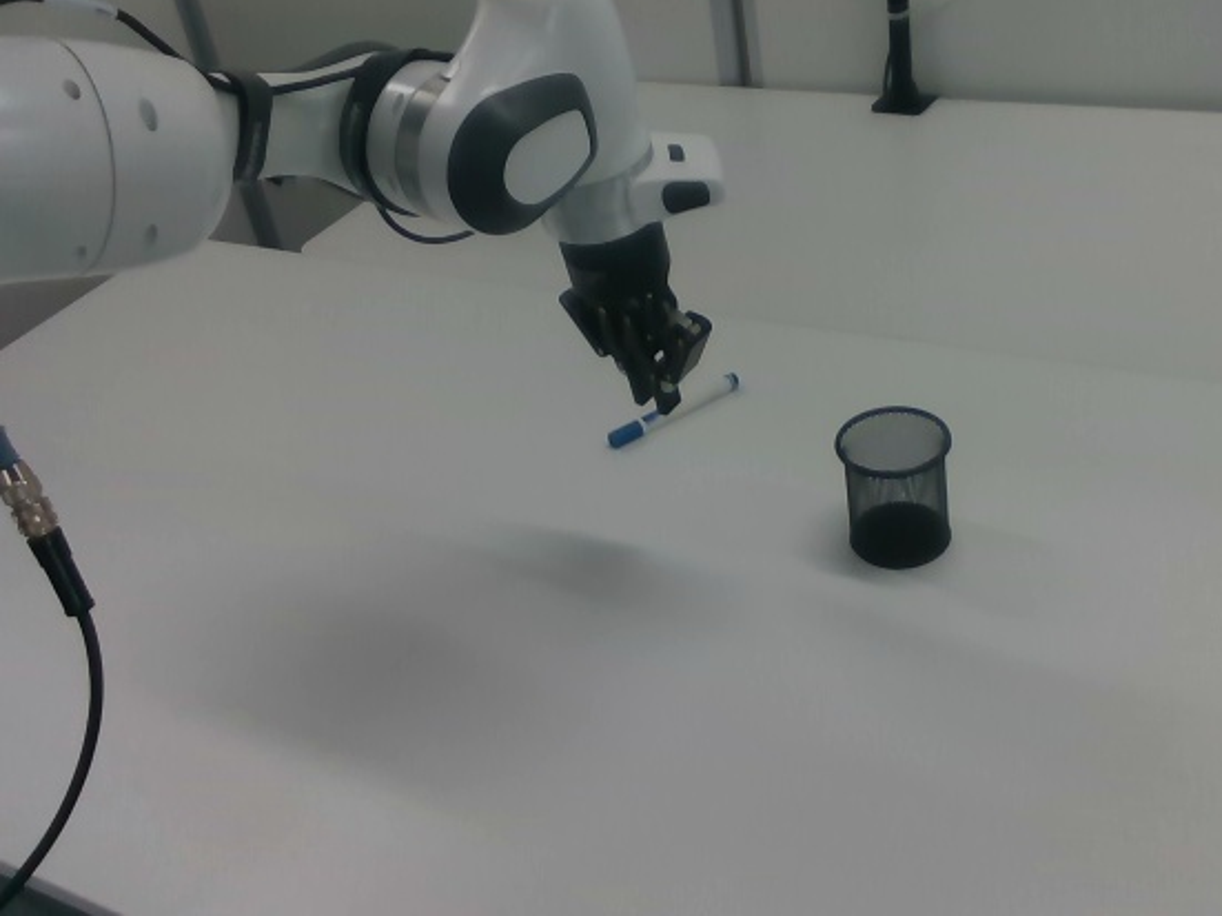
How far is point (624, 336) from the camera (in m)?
1.01
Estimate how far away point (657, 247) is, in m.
0.94
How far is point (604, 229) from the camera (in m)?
0.90
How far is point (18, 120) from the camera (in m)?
0.56
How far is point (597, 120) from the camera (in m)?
0.85
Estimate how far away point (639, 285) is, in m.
0.94
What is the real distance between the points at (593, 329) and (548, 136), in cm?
25.3
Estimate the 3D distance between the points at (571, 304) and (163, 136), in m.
0.44
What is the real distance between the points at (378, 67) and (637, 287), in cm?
22.8
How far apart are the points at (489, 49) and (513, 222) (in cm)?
10.2
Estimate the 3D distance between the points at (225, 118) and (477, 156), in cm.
16.0
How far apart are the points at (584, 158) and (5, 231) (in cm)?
34.9
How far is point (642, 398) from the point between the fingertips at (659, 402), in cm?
1.4
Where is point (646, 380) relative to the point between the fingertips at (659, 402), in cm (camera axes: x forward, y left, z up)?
-0.2, 1.0, 1.7
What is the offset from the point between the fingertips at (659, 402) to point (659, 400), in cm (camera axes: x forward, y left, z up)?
-2.5, -0.1, 0.2
